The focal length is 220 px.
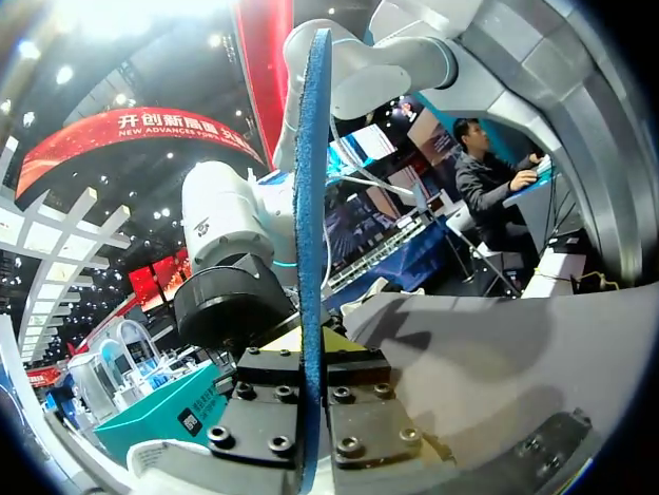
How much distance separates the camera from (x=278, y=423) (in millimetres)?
52

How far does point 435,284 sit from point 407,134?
155.34 inches

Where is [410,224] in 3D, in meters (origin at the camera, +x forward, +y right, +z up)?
(2.496, 0.954, 0.272)

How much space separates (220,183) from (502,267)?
1838 millimetres

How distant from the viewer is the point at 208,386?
0.433 metres

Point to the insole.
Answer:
[309, 195]

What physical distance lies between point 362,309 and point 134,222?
619.2 centimetres

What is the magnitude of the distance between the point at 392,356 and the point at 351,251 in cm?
210.4

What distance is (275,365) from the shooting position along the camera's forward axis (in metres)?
0.075

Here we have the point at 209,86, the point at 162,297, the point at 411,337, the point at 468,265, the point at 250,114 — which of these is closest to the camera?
the point at 411,337

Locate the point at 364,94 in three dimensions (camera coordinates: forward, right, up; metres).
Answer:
(0.266, 0.052, 0.221)

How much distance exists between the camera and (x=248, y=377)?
7.1cm

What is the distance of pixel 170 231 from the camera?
208.60 inches

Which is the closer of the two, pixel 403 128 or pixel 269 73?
pixel 269 73

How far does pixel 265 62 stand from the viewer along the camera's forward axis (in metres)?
3.020

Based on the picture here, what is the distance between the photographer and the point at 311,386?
7.7 cm

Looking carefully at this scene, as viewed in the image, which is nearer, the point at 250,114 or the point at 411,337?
the point at 411,337

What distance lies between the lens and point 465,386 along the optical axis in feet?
0.588
